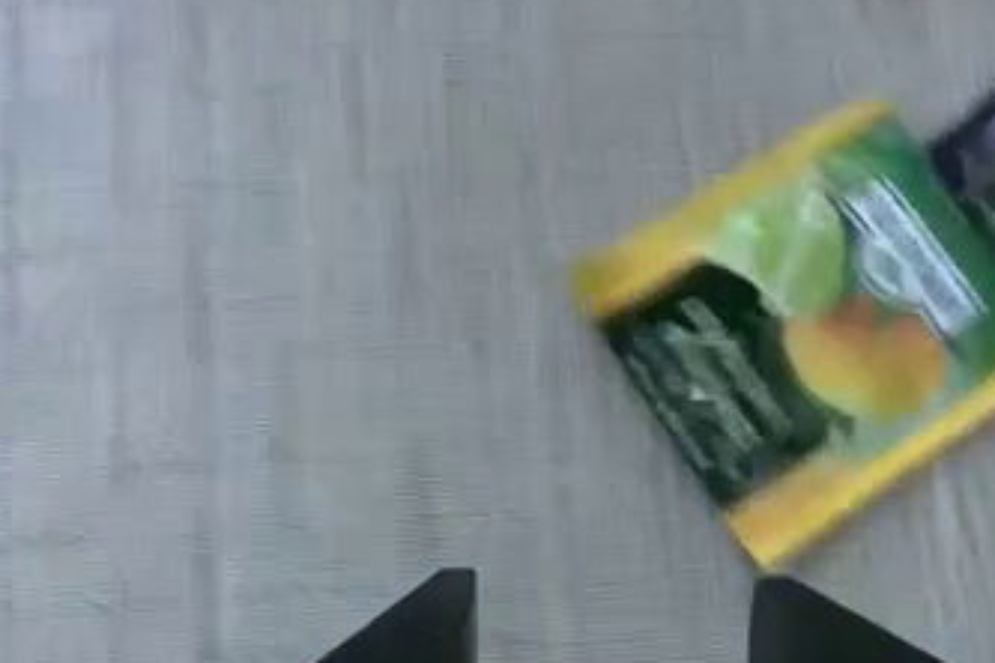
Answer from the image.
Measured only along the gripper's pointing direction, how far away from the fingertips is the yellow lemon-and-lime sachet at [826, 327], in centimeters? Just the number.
8.2
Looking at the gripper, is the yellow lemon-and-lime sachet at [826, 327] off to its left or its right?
right
